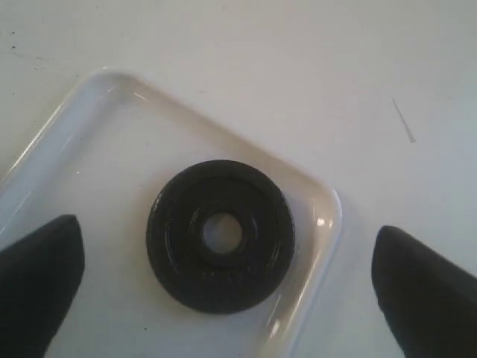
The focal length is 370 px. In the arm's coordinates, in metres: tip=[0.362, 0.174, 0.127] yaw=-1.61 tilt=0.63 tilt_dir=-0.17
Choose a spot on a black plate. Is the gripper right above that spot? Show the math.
Black plate: pixel (220, 235)
Spot straight below the gripper: (216, 263)
Gap right in the image ~ 0.003 m
Gap up in the image ~ 0.017 m
Image right, in the arm's axes = (cos(yaw), sin(yaw)) = (cos(-1.61), sin(-1.61)) = (-0.039, -0.999)
Image up, in the arm's axes = (-sin(yaw), cos(yaw)) = (0.999, -0.039)
Move = gap right * image right + gap up * image up = 0.003 * (-0.039, -0.999) + 0.017 * (0.999, -0.039) = (0.017, -0.004) m
Goal = tip + move = (0.362, 0.174) + (0.017, -0.004) = (0.379, 0.170) m
Distance to move = sqrt(0.017**2 + (-0.004)**2) = 0.017 m
Lined up (within 0.02 m)? 0.017 < 0.02, so yes
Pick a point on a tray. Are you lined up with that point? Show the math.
Tray: pixel (112, 149)
Spot straight below the gripper: (216, 263)
Gap right in the image ~ -0.071 m
Gap up in the image ~ 0.073 m
Image right, in the arm's axes = (cos(yaw), sin(yaw)) = (cos(-1.61), sin(-1.61)) = (-0.039, -0.999)
Image up, in the arm's axes = (-sin(yaw), cos(yaw)) = (0.999, -0.039)
Move = gap right * image right + gap up * image up = -0.071 * (-0.039, -0.999) + 0.073 * (0.999, -0.039) = (0.076, 0.068) m
Goal = tip + move = (0.362, 0.174) + (0.076, 0.068) = (0.438, 0.242) m
Distance to move = sqrt(0.076**2 + 0.068**2) = 0.102 m
Lined up (within 0.02 m)? 0.102 >= 0.02, so no
